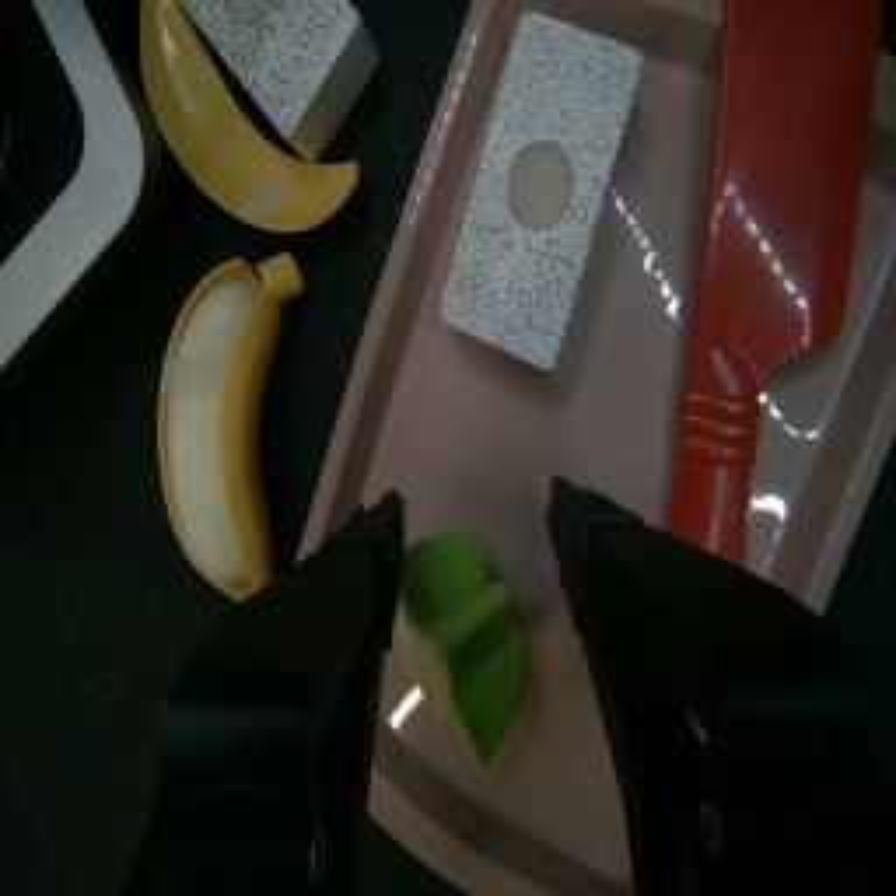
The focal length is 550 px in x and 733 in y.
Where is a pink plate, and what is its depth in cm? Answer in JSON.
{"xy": [610, 432], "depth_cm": 17.5}
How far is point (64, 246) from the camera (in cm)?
18.2
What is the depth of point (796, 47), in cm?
14.7
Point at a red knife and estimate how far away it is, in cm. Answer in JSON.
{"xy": [750, 320], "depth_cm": 15.6}
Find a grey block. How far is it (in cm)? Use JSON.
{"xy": [530, 229], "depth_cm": 15.8}
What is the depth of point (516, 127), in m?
0.16
